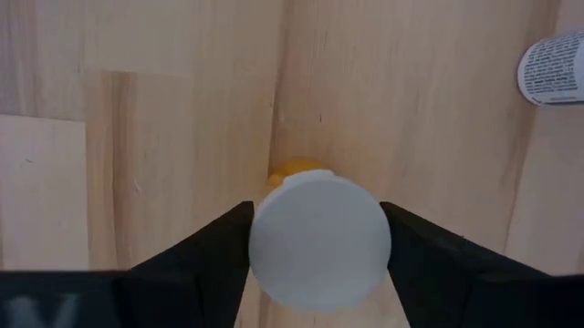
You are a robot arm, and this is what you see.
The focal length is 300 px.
the white-capped amber bottle width (cm): 4.3
the white-capped amber bottle camera range (cm): 8.9
